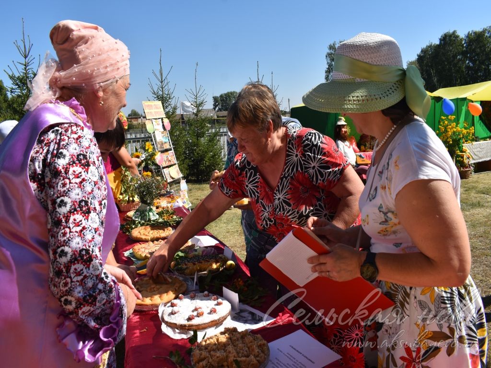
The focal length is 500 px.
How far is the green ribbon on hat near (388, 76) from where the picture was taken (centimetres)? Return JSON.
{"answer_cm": 132.3}

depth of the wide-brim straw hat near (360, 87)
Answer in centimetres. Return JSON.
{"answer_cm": 135.4}

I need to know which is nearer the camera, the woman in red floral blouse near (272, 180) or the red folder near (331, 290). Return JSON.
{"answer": "red folder"}

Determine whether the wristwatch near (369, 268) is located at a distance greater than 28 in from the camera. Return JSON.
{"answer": true}

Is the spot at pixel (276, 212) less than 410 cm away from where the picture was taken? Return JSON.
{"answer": true}

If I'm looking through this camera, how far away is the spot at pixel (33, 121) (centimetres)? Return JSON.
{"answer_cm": 118.3}

